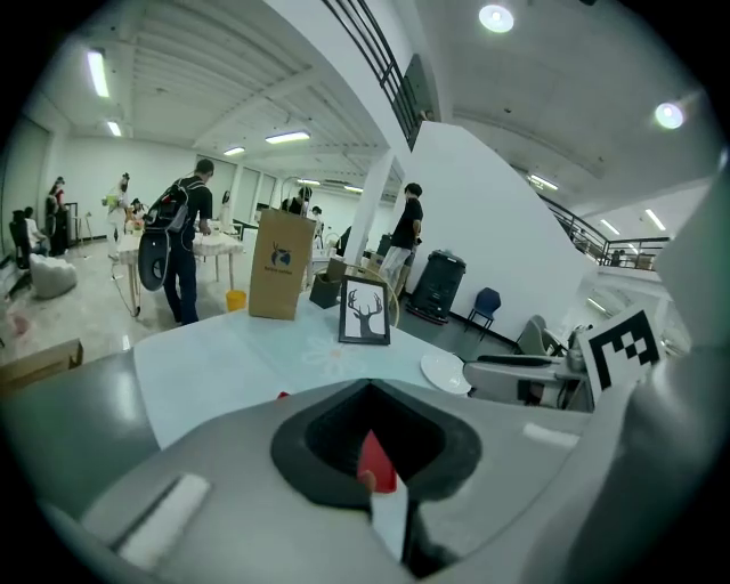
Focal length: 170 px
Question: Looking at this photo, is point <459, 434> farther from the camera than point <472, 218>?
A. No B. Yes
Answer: A. No

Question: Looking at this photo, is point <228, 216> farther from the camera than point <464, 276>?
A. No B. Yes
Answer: B. Yes

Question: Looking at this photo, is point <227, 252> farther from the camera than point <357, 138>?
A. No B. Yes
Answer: A. No

